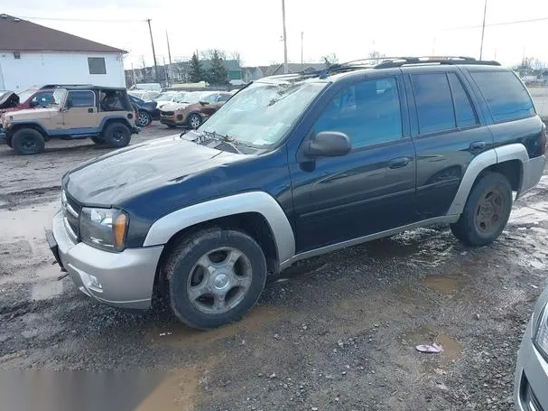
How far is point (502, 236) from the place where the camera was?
17.6 feet

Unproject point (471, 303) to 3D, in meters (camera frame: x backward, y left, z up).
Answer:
(-3.84, -1.65, -0.81)

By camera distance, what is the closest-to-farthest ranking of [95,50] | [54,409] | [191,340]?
[54,409]
[191,340]
[95,50]

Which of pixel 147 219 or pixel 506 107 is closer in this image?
pixel 147 219

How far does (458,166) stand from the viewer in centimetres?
435

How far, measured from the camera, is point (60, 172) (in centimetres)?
1006

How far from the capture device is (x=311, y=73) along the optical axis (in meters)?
4.37

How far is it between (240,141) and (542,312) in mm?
2515

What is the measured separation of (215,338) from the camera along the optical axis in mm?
3368

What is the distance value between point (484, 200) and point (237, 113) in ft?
8.88

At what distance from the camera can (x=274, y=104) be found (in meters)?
4.05

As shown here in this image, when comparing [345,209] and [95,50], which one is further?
[95,50]

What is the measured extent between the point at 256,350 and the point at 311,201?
1.18 metres

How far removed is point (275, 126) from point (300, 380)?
1.94 metres

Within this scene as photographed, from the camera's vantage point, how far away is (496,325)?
3492 mm

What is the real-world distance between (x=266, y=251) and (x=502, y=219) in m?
2.86

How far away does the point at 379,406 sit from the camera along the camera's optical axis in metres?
2.65

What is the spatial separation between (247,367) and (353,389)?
698mm

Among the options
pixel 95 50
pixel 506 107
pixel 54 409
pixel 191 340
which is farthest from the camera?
pixel 95 50

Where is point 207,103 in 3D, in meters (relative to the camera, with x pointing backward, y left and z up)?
(-19.93, 2.88, 4.40)

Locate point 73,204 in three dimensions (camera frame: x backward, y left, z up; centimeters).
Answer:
(-339, 147, 1)

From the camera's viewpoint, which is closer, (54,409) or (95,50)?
(54,409)

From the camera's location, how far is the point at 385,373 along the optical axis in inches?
116
